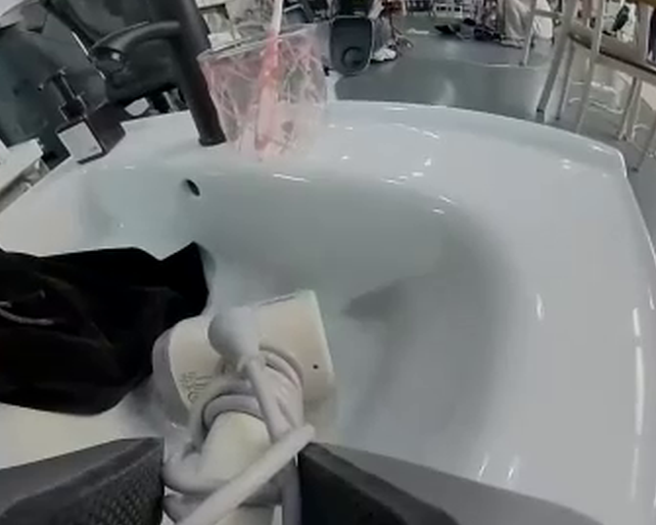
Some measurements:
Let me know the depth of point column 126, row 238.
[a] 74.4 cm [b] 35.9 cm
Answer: [b] 35.9 cm
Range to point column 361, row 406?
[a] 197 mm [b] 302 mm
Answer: [a] 197 mm
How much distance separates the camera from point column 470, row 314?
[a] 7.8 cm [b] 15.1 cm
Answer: [b] 15.1 cm
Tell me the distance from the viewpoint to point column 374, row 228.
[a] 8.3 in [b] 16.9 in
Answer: [a] 8.3 in
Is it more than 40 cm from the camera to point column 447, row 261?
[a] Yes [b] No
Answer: [b] No
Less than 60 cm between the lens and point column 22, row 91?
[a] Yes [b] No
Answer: [b] No
